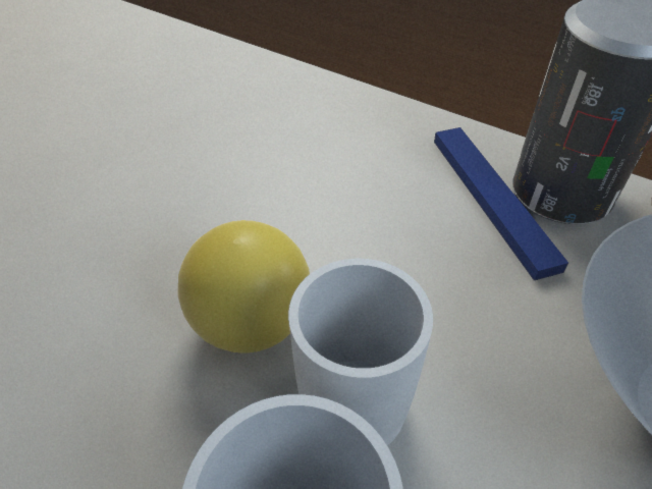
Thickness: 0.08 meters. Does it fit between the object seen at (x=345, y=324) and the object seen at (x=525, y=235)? Yep
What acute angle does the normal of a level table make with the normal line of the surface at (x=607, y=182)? 90 deg
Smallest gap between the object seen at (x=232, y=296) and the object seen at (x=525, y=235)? 0.13 meters
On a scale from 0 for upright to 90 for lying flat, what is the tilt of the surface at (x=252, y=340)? 1 deg
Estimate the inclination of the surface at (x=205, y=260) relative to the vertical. 60 deg
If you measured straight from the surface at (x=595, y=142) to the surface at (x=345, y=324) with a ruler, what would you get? 0.17 meters
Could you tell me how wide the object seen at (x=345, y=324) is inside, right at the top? 0.05 meters
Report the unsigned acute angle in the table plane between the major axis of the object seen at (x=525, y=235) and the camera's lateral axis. 73 deg
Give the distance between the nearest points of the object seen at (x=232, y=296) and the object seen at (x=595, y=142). 0.16 meters
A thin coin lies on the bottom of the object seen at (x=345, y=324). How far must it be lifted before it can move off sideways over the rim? 0.07 meters
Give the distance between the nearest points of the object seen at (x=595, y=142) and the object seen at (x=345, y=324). 0.15 meters
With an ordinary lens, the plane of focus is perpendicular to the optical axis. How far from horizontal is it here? 42 deg
